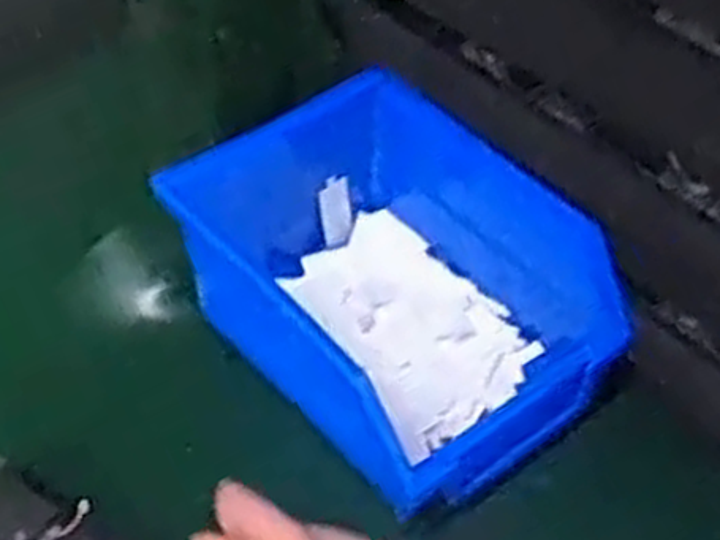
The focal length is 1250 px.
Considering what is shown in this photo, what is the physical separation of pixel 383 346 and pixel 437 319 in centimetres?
2.3

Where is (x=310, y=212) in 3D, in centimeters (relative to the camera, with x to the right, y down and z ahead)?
(-1.9, -2.2, 49.6)

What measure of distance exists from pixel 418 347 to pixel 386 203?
73 mm

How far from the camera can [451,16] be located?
43.7cm

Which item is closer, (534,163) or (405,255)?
(534,163)

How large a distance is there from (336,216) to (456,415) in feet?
0.34

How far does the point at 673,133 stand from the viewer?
14.95 inches

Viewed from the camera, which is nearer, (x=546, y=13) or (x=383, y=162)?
(x=546, y=13)

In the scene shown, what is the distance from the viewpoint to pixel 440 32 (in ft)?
1.46

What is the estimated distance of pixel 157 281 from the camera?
0.49 meters

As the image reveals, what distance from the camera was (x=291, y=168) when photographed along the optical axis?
0.48 meters

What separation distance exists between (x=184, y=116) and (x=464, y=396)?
0.14 m

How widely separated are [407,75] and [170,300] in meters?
0.13

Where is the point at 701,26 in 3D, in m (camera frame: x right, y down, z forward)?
(0.097, -0.069, 0.351)

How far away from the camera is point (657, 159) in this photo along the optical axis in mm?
390

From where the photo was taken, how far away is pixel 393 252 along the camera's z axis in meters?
0.50

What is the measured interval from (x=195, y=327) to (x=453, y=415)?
4.23 inches

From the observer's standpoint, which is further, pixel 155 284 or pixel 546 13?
pixel 155 284

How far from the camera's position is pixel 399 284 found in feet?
1.60

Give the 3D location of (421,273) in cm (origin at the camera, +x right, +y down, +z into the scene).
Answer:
(2.4, 0.1, 49.0)

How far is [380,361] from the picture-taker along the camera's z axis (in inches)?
18.00
